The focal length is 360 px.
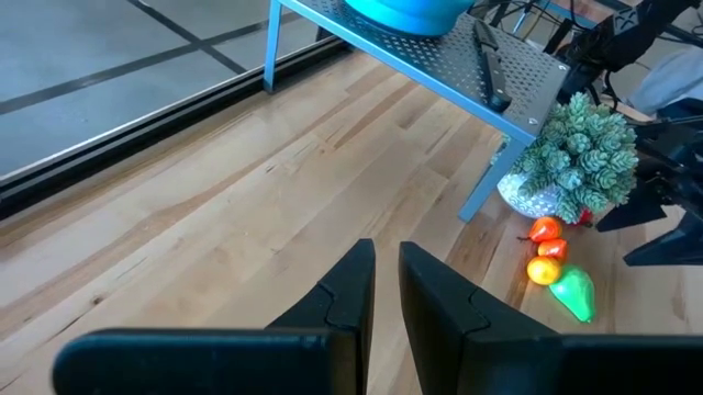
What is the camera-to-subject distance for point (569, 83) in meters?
0.663

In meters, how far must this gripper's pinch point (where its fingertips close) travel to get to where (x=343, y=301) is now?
0.043

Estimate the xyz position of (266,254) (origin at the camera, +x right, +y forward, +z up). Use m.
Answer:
(-0.081, 0.329, -0.049)

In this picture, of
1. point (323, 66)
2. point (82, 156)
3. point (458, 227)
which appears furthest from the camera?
point (323, 66)

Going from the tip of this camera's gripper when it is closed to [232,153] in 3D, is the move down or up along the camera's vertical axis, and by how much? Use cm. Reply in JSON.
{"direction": "up", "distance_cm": 7.2}

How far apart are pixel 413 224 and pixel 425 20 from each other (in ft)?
0.700

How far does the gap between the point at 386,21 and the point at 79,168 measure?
0.328 metres

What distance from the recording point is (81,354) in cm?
3.5

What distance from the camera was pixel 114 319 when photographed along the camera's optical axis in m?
0.261

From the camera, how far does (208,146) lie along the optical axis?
1.294ft

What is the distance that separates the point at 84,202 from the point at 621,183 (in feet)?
1.708

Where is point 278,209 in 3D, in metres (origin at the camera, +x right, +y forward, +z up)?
(-0.077, 0.365, -0.009)

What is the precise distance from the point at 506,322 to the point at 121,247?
1.064 ft

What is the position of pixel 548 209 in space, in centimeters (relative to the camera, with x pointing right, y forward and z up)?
(22.7, 41.2, -1.0)

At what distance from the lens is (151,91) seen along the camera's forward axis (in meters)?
1.707

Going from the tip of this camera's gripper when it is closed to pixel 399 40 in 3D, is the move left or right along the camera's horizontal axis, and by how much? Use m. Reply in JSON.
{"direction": "right", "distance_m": 0.038}

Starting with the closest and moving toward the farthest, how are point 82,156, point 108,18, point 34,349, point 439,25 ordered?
1. point 34,349
2. point 82,156
3. point 439,25
4. point 108,18

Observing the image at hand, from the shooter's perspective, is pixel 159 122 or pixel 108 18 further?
pixel 108 18

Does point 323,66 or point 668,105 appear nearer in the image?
point 323,66

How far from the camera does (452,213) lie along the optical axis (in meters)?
0.424

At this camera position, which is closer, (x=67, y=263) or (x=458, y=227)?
(x=67, y=263)

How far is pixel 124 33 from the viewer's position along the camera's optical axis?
6.432 feet

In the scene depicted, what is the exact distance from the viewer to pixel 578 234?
1.500ft

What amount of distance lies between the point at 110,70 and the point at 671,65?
9.089 feet

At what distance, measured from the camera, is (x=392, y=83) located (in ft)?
1.916

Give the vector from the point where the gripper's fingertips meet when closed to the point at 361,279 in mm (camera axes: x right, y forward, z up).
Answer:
(-8, -32, 2)

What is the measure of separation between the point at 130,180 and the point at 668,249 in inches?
20.84
